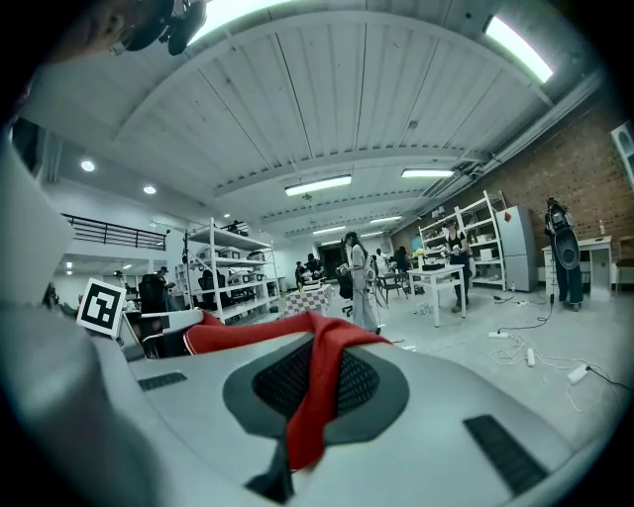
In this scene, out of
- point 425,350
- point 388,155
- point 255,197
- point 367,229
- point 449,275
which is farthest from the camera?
point 367,229

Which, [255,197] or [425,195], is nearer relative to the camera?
[255,197]

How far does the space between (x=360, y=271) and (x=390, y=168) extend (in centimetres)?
240.0

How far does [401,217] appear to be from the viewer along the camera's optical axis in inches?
178.63

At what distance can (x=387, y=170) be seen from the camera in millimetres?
2814

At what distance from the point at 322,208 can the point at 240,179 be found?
7.663ft

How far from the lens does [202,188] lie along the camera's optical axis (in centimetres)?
215.2

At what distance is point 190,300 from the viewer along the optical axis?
5.678ft

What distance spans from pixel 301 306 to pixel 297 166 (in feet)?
7.440

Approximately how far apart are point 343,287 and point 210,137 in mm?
3481

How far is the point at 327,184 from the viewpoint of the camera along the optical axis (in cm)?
249.9

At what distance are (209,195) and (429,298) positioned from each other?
5.128 m

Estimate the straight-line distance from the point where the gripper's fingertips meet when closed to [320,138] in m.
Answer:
2.460

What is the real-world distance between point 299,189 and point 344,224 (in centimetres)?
260.8

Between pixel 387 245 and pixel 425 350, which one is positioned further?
pixel 387 245

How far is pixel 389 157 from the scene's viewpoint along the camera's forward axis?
6.956ft

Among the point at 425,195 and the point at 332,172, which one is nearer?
the point at 332,172

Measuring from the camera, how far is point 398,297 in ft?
11.903

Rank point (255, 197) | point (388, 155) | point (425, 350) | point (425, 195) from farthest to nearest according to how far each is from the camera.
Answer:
point (425, 195) > point (255, 197) > point (388, 155) > point (425, 350)

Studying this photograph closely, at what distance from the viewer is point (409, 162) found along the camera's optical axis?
7.997ft

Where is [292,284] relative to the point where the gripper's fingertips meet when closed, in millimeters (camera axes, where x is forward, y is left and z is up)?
(4917, 922, -967)

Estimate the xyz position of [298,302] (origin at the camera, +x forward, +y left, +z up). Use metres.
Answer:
(2.219, 0.323, -0.731)

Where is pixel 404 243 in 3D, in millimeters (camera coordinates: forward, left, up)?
(4904, -3045, 433)

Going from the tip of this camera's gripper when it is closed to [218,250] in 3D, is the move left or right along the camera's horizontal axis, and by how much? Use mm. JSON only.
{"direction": "left", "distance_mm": 1577}

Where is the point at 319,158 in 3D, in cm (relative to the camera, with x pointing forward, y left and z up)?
(222.6, 0.4, 160.6)

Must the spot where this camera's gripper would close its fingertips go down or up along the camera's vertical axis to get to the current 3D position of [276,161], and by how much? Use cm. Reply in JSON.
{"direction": "up", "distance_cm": 160.3}

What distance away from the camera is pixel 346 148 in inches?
82.48
